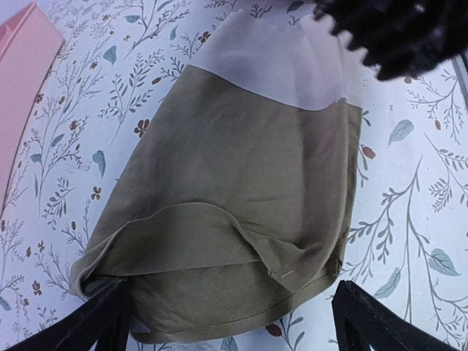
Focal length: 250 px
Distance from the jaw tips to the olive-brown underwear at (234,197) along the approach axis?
3.0 inches
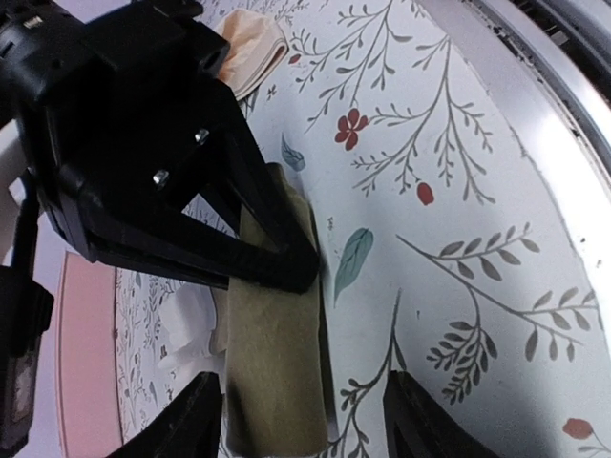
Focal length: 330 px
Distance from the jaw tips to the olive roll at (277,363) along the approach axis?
0.4 inches
